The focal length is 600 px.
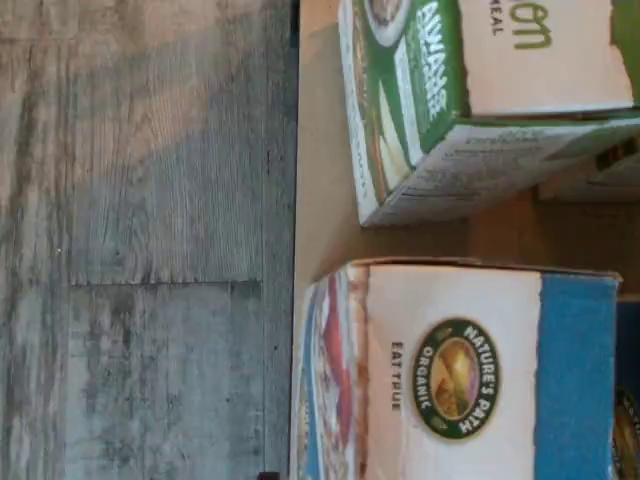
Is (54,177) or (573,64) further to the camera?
(54,177)

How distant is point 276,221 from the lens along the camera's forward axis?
1.409 feet

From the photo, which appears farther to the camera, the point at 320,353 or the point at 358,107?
the point at 358,107

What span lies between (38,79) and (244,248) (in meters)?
0.19

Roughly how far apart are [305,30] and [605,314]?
0.27m

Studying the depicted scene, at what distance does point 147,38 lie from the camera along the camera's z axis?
1.453ft

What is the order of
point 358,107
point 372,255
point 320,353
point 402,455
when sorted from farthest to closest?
point 372,255
point 358,107
point 320,353
point 402,455

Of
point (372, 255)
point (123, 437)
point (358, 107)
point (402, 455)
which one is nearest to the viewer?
point (402, 455)

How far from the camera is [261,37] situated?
445mm

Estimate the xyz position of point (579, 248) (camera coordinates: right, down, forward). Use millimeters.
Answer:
(147, -1, 356)

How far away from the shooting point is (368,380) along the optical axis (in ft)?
0.47

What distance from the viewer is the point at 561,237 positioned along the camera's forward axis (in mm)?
355

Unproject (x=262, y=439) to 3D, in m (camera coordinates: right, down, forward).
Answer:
(-0.045, 0.129, 0.414)

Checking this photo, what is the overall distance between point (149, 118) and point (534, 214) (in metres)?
0.27

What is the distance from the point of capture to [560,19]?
6.01 inches

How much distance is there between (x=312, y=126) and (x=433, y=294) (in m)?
0.23

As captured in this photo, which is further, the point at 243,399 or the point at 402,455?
the point at 243,399

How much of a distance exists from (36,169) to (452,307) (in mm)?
377

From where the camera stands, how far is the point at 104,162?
1.414 ft

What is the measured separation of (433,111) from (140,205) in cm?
31.1

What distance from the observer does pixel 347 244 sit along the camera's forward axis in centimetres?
34.8

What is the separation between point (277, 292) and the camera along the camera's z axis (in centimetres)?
42.4

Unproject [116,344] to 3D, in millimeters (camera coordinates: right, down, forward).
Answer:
(-146, 64, 417)
